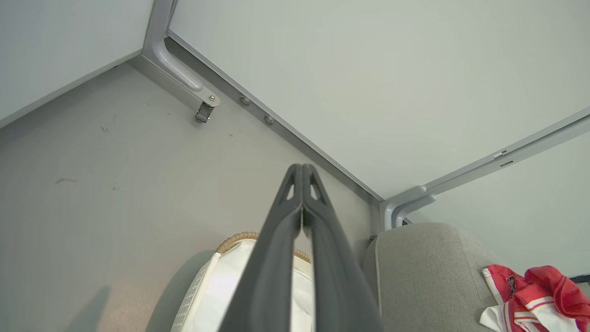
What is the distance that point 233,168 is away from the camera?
61.3 cm

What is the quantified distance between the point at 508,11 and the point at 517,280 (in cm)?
57.2

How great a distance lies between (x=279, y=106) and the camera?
699mm

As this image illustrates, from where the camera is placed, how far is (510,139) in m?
0.63

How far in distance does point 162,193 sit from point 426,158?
2.477ft

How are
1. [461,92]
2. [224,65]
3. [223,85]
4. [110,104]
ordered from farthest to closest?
[223,85] → [224,65] → [461,92] → [110,104]

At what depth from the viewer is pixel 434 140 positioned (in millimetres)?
677

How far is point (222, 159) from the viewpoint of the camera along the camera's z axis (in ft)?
1.98

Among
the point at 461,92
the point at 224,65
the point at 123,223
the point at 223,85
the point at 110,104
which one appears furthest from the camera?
the point at 223,85

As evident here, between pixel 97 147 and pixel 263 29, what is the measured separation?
45.3 centimetres

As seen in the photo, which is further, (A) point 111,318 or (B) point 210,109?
(B) point 210,109

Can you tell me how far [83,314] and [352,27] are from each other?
729 mm

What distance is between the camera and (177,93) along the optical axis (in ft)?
2.02

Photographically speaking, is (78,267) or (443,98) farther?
(443,98)

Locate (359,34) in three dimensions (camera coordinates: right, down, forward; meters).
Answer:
(0.147, -0.290, 0.524)

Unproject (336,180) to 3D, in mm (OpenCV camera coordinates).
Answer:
(159, 90, 889)

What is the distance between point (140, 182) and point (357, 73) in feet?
1.86

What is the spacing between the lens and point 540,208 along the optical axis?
0.77 metres

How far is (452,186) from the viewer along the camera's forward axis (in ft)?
2.58

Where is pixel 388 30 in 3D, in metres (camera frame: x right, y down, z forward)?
(0.209, -0.291, 0.507)

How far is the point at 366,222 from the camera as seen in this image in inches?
34.70

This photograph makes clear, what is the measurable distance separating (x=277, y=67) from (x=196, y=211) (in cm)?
42.4

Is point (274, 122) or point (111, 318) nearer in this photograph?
point (111, 318)
